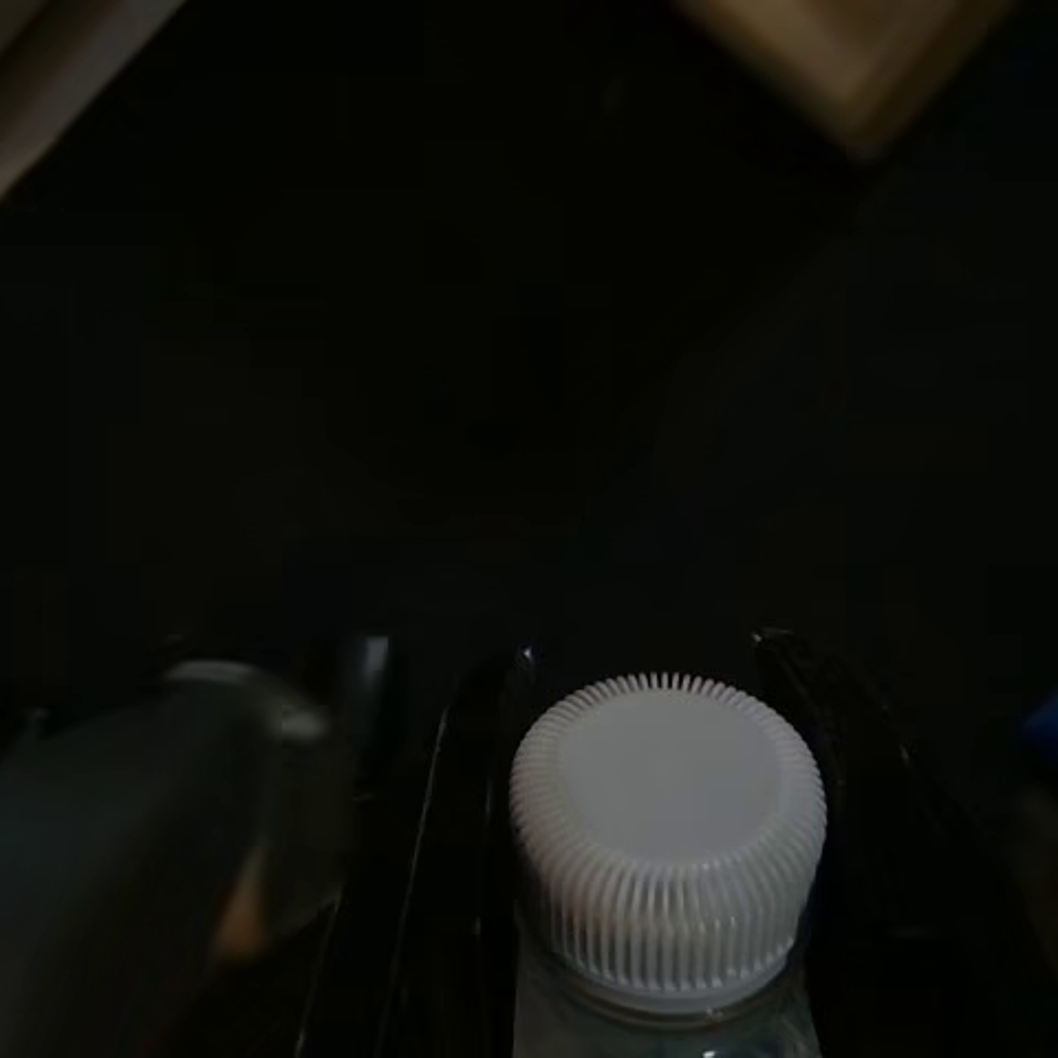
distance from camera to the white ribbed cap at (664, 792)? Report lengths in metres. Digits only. 0.071
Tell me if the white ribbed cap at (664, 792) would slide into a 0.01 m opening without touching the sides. No.
